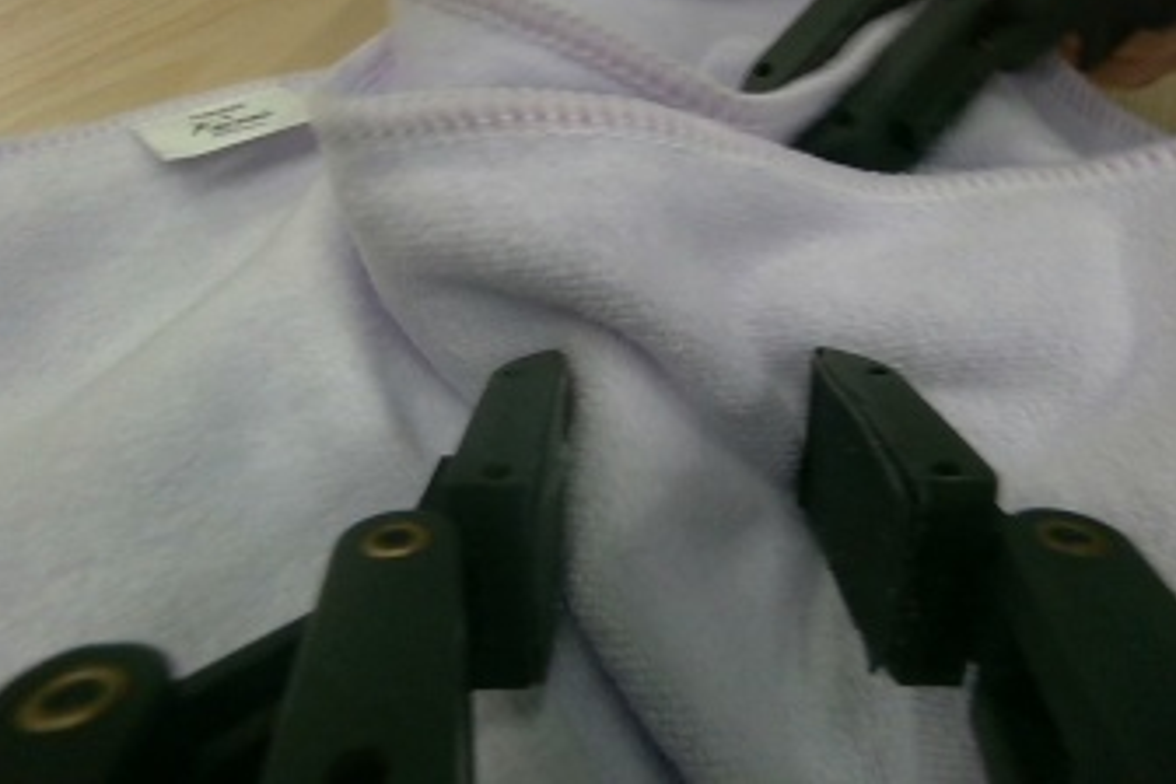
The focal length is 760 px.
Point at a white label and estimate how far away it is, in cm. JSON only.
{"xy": [225, 117], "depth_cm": 14.7}
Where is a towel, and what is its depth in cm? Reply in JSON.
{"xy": [134, 400], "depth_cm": 9.5}
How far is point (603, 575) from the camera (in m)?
0.087
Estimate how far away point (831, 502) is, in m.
0.087
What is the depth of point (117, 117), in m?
0.141
